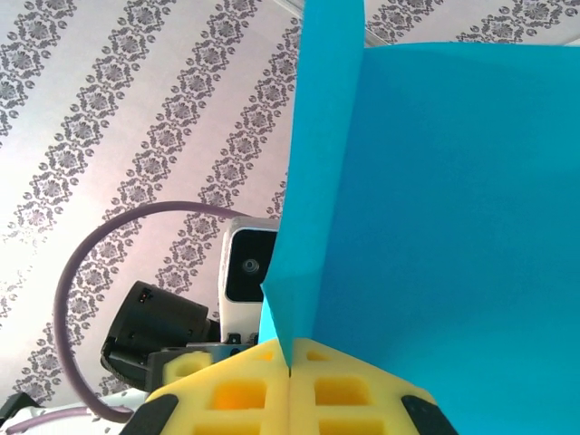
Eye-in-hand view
How far off is the patterned wall at 136,109 from whoever took this picture?
A. 0.319 metres
B. 0.167 metres
C. 0.608 metres
Answer: C
Would you say the paper at 453,227 is behind the spot at 258,89, depth-wise, from the camera's view?
A. No
B. Yes
Answer: A
Determine the distance from the patterned wall at 136,109 to the paper at 453,227.
A. 0.385 metres
B. 1.453 metres
C. 0.599 metres
D. 0.933 metres
Answer: C
Can you tell how far the spot at 188,127 is from the camera?
A. 0.292 metres
B. 0.617 metres
Answer: B
Guess how far the spot at 466,318 is from the lens.
A. 0.072 metres
B. 0.036 metres
C. 0.143 metres
Answer: C
how far away is the spot at 9,279 from the camera in this shot
A. 2.878 metres
B. 0.600 metres
C. 1.314 metres
D. 0.274 metres
Answer: B
